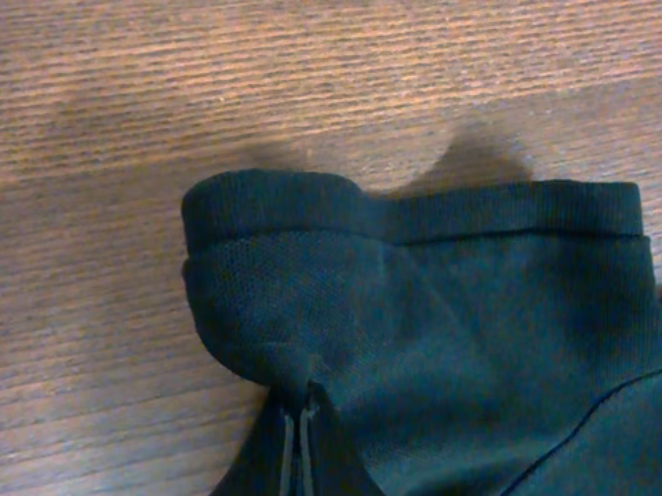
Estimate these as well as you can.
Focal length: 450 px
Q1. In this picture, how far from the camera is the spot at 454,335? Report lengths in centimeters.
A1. 14.4 centimeters

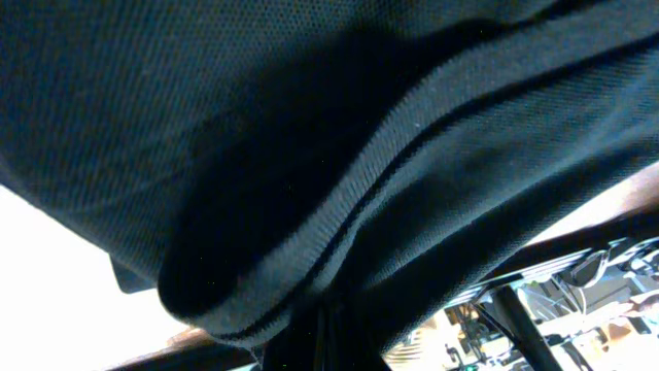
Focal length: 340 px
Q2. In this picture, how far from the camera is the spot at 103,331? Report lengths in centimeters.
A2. 23.8 centimeters

